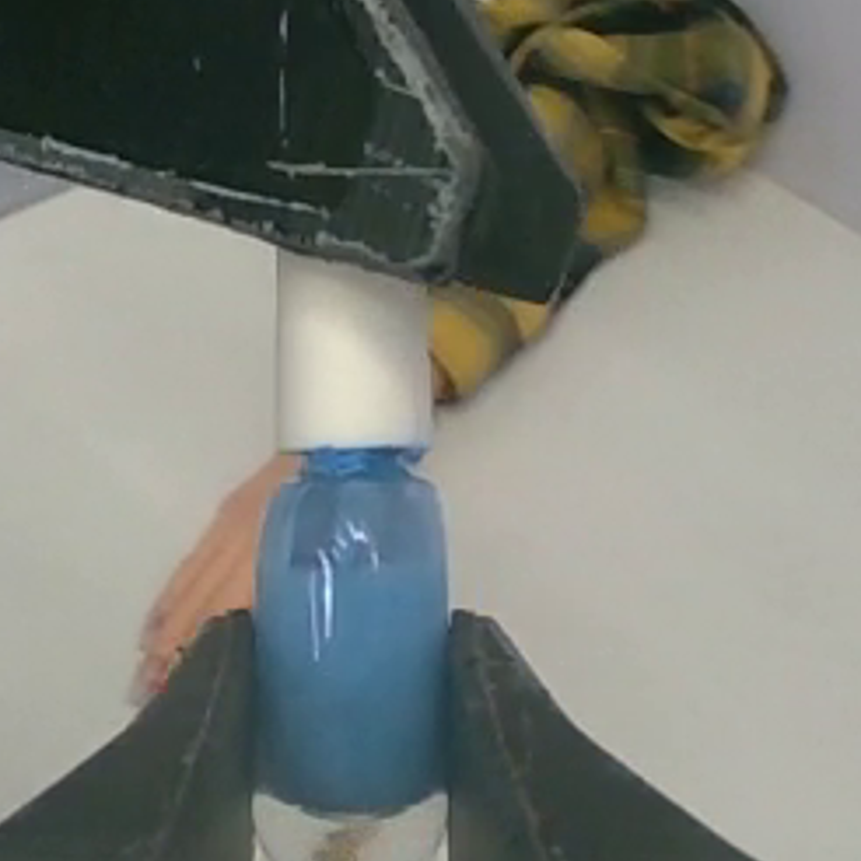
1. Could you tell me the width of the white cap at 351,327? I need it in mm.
16 mm
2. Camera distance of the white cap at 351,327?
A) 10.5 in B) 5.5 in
B
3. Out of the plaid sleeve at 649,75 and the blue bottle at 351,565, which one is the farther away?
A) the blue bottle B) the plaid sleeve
B
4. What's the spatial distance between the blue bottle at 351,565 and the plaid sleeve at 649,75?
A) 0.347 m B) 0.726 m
B
